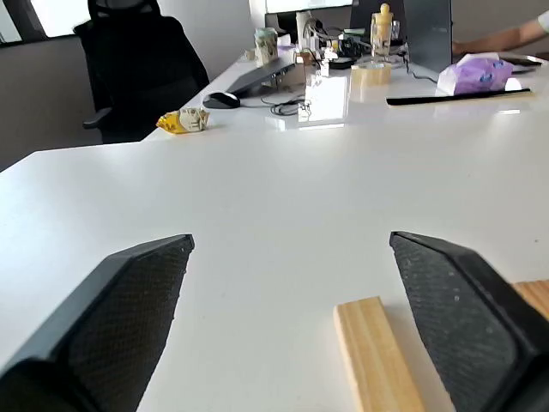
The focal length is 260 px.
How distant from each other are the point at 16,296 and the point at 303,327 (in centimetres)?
27.8

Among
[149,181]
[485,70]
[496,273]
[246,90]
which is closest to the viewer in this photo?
[496,273]

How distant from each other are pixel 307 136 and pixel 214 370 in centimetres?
42.4

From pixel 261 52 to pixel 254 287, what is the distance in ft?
3.288

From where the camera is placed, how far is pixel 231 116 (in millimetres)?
644

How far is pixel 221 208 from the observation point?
337 millimetres

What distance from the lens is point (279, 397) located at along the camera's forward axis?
0.166 meters

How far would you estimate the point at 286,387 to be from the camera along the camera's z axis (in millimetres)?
170

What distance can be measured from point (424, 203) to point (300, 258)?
166mm

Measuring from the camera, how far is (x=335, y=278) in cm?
23.4

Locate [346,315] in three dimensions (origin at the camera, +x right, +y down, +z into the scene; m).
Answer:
(0.045, 0.066, 0.186)

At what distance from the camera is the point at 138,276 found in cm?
6.6

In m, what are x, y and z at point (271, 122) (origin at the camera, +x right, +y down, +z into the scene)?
(-0.026, -0.224, 0.580)

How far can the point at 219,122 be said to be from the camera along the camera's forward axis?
61.5cm

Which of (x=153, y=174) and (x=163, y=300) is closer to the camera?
(x=163, y=300)

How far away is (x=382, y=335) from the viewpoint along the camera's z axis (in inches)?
6.71

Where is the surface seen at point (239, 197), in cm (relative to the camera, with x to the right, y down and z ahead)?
(-5.9, -3.3, 35.2)

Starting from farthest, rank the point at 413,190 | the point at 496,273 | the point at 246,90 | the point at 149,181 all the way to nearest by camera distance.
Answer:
1. the point at 246,90
2. the point at 149,181
3. the point at 413,190
4. the point at 496,273

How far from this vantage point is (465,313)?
59mm

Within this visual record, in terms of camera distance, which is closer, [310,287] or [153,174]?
[310,287]

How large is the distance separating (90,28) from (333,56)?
3.617 ft

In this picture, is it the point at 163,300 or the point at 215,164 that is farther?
the point at 215,164

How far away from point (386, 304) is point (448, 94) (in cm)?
61.5
